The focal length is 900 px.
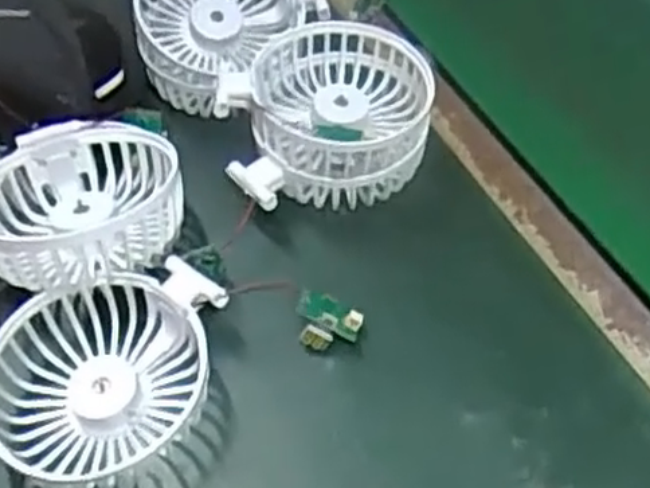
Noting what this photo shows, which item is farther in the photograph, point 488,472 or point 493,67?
point 493,67

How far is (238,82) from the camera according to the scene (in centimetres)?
43.8

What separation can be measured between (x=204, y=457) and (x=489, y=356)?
0.426ft

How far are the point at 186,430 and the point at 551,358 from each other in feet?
0.526

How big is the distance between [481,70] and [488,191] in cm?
19.9

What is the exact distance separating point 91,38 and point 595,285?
288 mm

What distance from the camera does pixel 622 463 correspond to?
0.378m

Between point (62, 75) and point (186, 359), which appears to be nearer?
point (186, 359)

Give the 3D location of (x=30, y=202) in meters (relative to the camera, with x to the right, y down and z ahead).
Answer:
(-0.138, -0.021, 0.436)

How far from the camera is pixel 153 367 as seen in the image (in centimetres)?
40.9

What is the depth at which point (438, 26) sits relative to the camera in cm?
66.0

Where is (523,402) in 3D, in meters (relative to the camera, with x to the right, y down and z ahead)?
(0.086, 0.067, 0.394)

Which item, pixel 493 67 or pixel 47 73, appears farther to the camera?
pixel 493 67

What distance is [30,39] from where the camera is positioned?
0.452 metres

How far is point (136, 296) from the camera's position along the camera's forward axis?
408 mm

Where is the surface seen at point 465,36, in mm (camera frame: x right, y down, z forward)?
(103, -152, 646)

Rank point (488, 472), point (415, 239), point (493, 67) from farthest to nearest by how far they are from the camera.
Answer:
1. point (493, 67)
2. point (415, 239)
3. point (488, 472)

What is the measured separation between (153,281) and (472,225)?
0.518ft

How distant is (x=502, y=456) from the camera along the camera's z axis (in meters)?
0.385

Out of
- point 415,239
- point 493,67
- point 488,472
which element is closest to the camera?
point 488,472

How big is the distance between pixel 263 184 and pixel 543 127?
0.249 metres

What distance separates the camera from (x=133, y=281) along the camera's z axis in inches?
15.72

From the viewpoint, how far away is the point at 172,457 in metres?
0.396
